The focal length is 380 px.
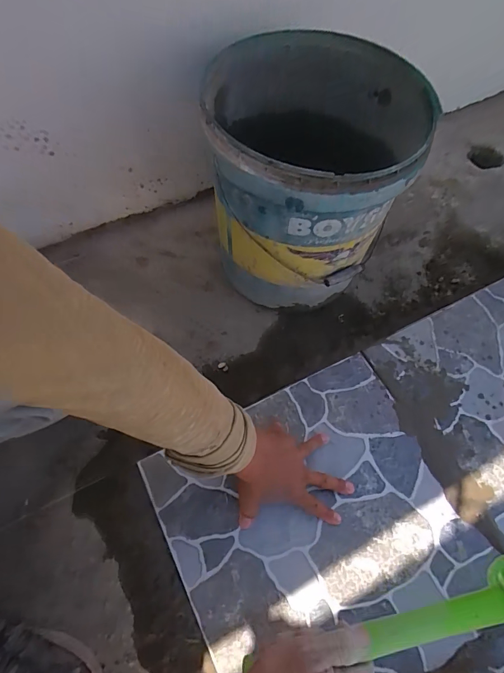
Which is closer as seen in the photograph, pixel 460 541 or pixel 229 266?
pixel 460 541

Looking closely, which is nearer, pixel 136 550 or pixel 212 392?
pixel 212 392

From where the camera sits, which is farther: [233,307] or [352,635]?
[233,307]

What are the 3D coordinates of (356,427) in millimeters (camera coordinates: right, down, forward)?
(166, 144, 600)

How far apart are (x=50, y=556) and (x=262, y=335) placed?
1.526 feet

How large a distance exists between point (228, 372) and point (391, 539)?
35.1 cm

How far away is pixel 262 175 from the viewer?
0.458 meters

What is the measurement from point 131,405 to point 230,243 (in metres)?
0.418

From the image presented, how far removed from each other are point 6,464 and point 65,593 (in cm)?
21.1

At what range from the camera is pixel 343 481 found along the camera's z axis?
0.550 meters

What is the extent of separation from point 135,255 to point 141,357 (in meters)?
0.586

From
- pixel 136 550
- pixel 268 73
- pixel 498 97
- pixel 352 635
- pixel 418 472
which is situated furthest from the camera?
pixel 498 97

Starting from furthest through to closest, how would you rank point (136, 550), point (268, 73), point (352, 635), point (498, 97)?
point (498, 97)
point (268, 73)
point (136, 550)
point (352, 635)

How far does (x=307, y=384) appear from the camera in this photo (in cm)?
63.1

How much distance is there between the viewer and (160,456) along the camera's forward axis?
1.855 feet

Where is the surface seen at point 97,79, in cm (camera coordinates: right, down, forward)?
(-20.8, -34.6, 52.4)

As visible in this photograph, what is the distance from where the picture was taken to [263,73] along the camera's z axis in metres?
0.638

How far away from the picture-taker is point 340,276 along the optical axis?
62.1 centimetres

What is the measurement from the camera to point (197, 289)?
2.478 ft

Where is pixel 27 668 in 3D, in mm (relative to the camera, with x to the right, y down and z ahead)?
(-243, 359, 402)

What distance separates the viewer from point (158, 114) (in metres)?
0.674

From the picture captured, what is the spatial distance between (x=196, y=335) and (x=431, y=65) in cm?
98.1

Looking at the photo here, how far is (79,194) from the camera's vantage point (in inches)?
29.61
